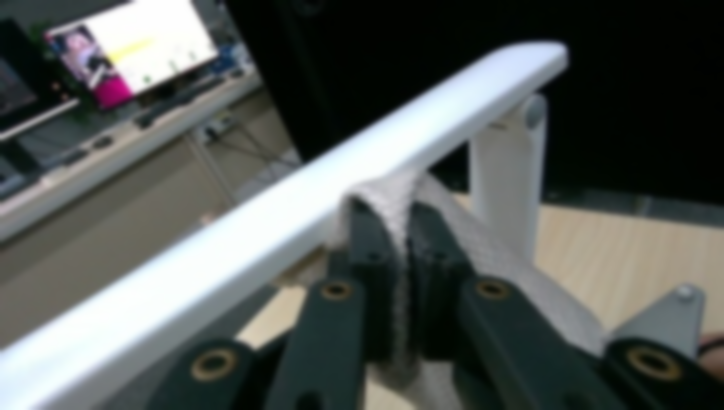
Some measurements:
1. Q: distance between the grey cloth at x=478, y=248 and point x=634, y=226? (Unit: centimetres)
43.8
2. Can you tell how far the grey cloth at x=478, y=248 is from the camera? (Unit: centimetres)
11.4
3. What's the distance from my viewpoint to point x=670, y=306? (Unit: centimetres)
18.2
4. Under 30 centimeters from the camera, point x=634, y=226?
No
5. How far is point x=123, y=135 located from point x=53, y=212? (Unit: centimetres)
41.1
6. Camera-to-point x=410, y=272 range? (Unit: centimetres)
9.0
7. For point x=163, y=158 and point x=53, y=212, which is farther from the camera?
point x=163, y=158
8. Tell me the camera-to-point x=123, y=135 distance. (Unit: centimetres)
148.0
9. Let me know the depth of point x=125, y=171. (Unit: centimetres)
135.2
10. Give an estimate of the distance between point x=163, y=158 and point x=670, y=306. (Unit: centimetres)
159.3
